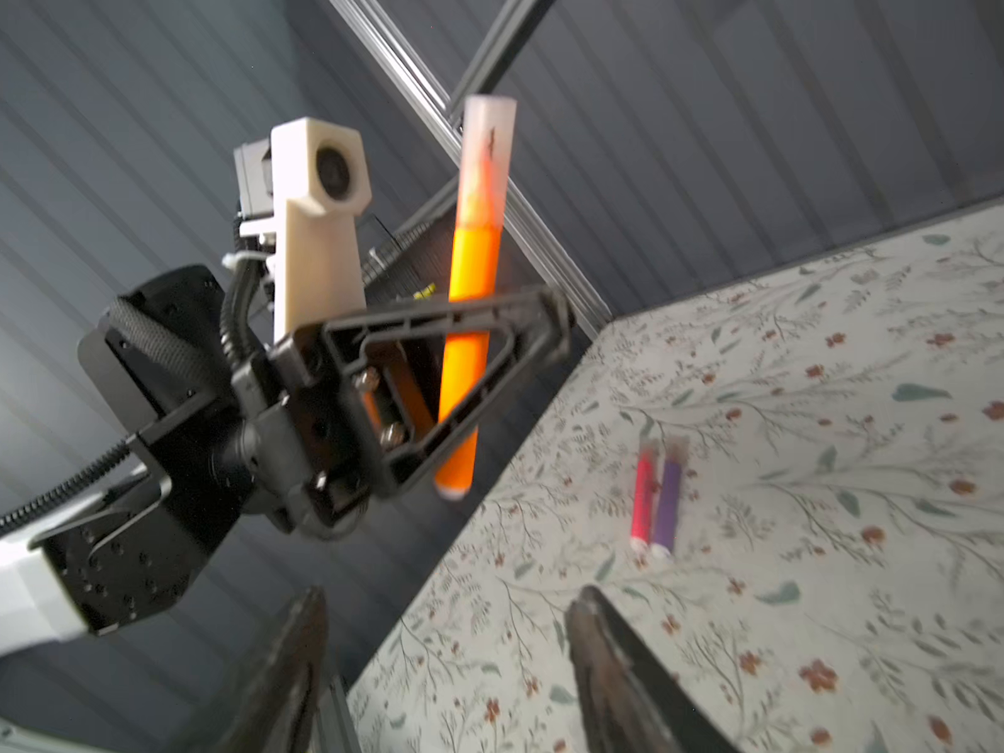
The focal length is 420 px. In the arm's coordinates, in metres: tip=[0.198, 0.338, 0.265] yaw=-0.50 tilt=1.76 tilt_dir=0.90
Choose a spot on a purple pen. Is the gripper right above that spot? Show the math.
Purple pen: pixel (668, 501)
Spot straight below the gripper: below the picture
Offset right in the picture ≈ 0.075 m
Offset up in the picture ≈ 0.277 m
Picture right, in the arm's axes = (cos(yaw), sin(yaw)) = (cos(-0.50), sin(-0.50)) = (0.878, -0.479)
Picture up, in the arm's axes = (-sin(yaw), cos(yaw)) = (0.479, 0.878)
Move = offset right × picture right + offset up × picture up = 0.075 × (0.878, -0.479) + 0.277 × (0.479, 0.878) = (0.199, 0.207) m
New position = tip + move = (0.198, 0.338) + (0.199, 0.207) = (0.397, 0.545) m
Length of the move = √(0.199² + 0.207²) = 0.287 m
Lined up (within 0.02 m)? 0.287 ≥ 0.02, so no
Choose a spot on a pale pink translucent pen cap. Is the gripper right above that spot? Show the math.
Pale pink translucent pen cap: pixel (485, 164)
Spot straight below the gripper: below the picture
Offset right in the picture ≈ 0.075 m
Offset up in the picture ≈ 0.059 m
Picture right, in the arm's axes = (cos(yaw), sin(yaw)) = (cos(-0.50), sin(-0.50)) = (0.878, -0.479)
Picture up, in the arm's axes = (-sin(yaw), cos(yaw)) = (0.479, 0.878)
Move = offset right × picture right + offset up × picture up = 0.075 × (0.878, -0.479) + 0.059 × (0.479, 0.878) = (0.094, 0.016) m
New position = tip + move = (0.198, 0.338) + (0.094, 0.016) = (0.292, 0.354) m
Length of the move = √(0.094² + 0.016²) = 0.095 m
Lined up (within 0.02 m)? 0.095 ≥ 0.02, so no
